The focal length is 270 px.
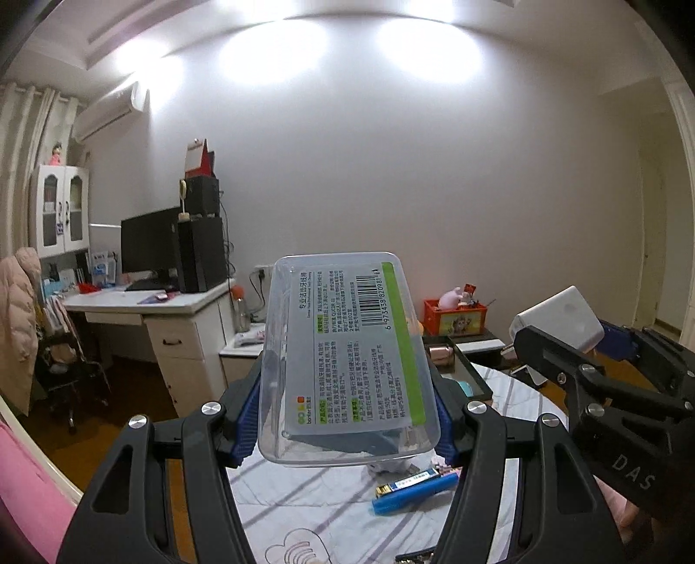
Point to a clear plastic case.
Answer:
[343,360]

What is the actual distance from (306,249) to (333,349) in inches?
55.26

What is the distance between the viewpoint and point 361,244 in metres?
1.46

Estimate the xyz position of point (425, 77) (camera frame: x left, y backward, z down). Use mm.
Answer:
(-521, -1225, -1289)

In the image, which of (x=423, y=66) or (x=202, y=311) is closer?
(x=202, y=311)

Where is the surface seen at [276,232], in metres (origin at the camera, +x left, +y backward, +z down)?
(0.363, -1.443, -0.296)

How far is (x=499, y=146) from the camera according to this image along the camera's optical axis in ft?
4.31

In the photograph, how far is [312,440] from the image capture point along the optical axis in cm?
7.2

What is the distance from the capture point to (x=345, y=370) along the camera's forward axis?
0.09 m

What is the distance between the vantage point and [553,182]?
1.35m

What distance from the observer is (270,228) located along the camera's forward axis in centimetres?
143.8

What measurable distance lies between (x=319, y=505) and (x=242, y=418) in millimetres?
263

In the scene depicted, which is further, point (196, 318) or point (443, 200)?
point (443, 200)

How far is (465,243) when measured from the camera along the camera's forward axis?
4.765 ft

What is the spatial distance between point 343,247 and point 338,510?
1.32m

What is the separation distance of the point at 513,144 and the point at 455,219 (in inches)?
28.72

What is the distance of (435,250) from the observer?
1462 millimetres

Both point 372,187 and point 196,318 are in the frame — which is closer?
point 196,318
